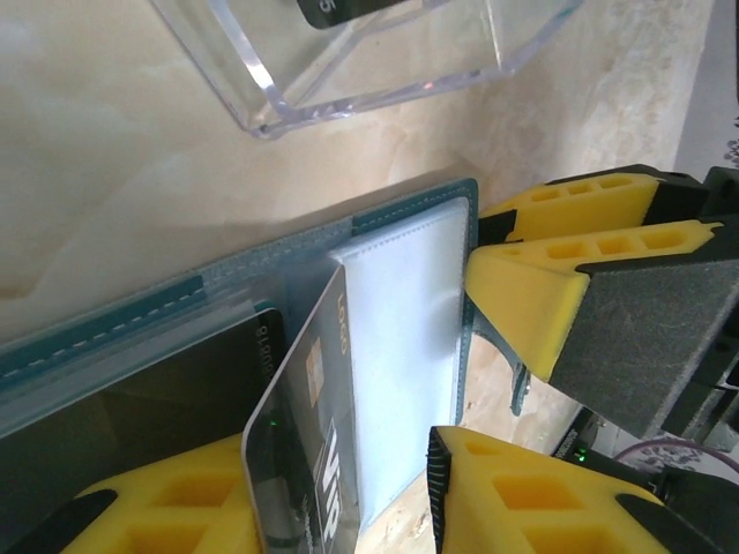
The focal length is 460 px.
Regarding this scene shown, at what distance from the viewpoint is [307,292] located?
10.6 cm

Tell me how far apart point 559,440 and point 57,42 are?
423mm

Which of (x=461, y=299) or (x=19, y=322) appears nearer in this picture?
(x=19, y=322)

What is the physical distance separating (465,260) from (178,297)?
0.096m

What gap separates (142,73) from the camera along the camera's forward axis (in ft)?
0.236

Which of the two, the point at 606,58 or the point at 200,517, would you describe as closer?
the point at 200,517

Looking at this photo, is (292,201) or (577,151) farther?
(577,151)

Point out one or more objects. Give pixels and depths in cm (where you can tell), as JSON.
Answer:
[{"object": "dark credit card", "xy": [304, 462], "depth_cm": 8.5}, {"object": "open card holder", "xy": [410, 208], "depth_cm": 13.2}, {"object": "clear sleeve", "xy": [404, 346]}]

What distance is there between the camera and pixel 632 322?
0.113 m

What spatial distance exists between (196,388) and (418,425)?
8.9 cm

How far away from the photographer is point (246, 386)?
10.0 centimetres

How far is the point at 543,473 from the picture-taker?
2.76 inches

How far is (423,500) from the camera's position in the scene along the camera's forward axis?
19.9 centimetres

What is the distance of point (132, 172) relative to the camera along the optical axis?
7.5 cm

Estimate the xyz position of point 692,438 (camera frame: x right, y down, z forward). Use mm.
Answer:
(95, 45, 130)

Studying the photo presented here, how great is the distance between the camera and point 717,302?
0.104m

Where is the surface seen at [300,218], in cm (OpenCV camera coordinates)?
(-1.4, -1.4, 10.5)

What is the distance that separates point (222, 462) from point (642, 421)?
0.113 meters
